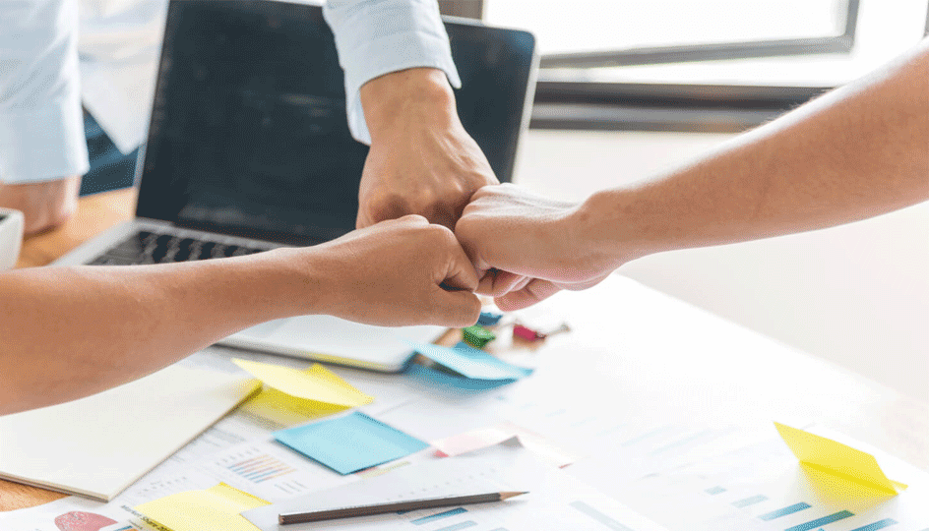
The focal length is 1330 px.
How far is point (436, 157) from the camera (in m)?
1.071
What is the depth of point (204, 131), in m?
1.231
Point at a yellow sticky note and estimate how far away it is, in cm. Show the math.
Location: (307, 383)
Opposite edges: (232, 361), (373, 400)
Apparent size = sqrt((373 - 232)**2 + (400 - 361)**2) = 146 px
True size ~ 10.3 cm
Distance from the camera = focal length * true size / apparent size = 1330 * 10.3 / 146 = 93.8 cm
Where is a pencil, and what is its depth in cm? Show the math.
Location: (394, 506)
Opposite edges: (278, 520), (526, 493)
Apparent size = sqrt((526 - 278)**2 + (520 - 493)**2) = 249 px
True size ~ 14.8 cm
Distance from the camera = focal length * true size / apparent size = 1330 * 14.8 / 249 = 79.1 cm
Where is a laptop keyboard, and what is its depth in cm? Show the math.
Location: (167, 250)
Opposite edges: (89, 264), (266, 250)
Apparent size = sqrt((266 - 89)**2 + (264 - 250)**2) = 178 px
True size ~ 15.5 cm
Distance from the camera = focal length * true size / apparent size = 1330 * 15.5 / 178 = 115.8 cm
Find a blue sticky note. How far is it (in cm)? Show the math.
Location: (349, 442)
Opposite edges: (275, 438), (428, 445)
Apparent size = sqrt((428 - 275)**2 + (445 - 438)**2) = 153 px
True size ~ 10.1 cm
Distance from the camera = focal length * true size / apparent size = 1330 * 10.1 / 153 = 87.8 cm
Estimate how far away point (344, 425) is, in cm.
89.6
